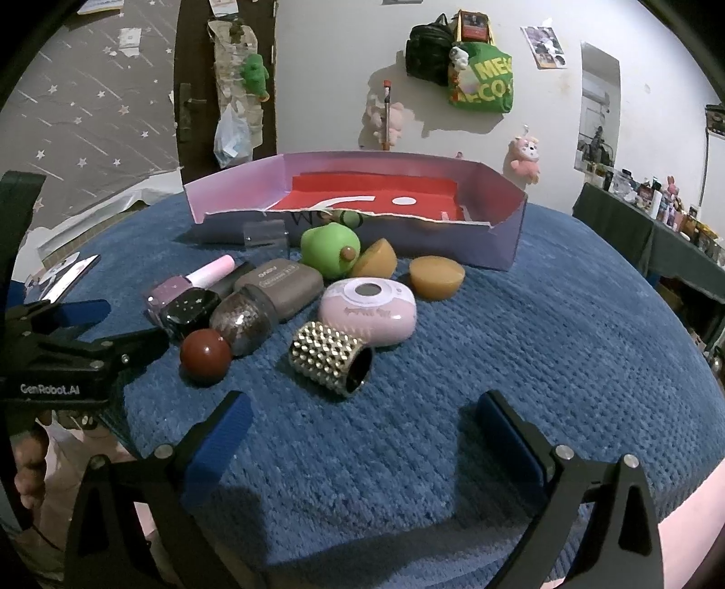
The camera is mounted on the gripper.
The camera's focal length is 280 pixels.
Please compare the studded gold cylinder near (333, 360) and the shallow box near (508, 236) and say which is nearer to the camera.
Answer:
studded gold cylinder
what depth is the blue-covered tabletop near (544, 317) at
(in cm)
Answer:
16.4
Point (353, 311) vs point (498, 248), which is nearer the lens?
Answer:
point (353, 311)
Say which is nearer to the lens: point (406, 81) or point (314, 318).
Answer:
point (314, 318)
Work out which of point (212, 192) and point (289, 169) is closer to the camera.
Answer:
point (212, 192)
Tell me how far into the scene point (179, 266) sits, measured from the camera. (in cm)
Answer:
22.6
